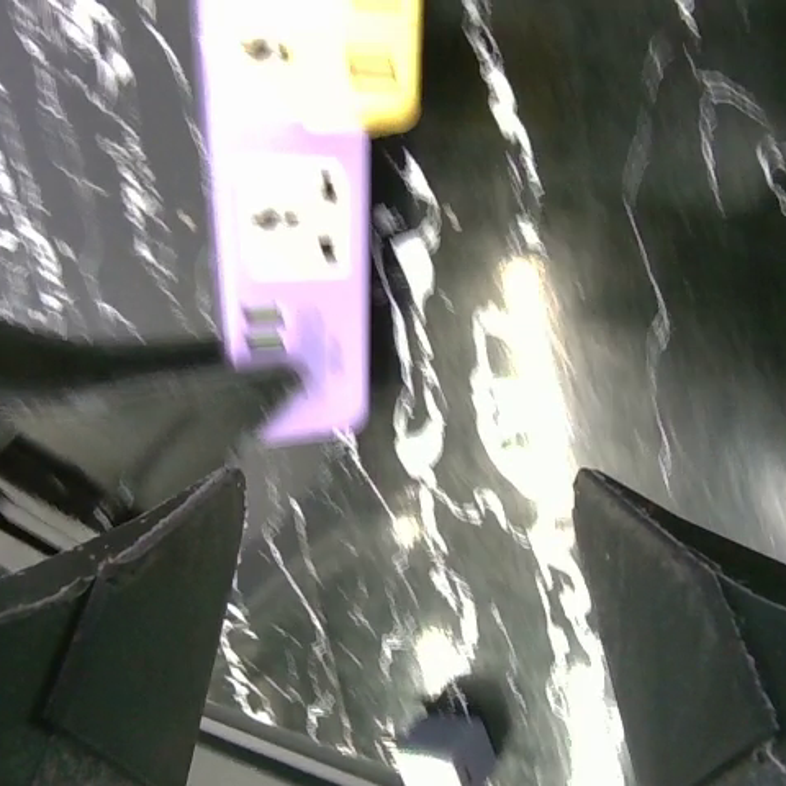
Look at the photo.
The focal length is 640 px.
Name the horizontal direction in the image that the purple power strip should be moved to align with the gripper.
right
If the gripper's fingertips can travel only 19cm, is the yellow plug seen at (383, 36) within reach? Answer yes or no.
yes
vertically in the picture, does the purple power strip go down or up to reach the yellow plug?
up
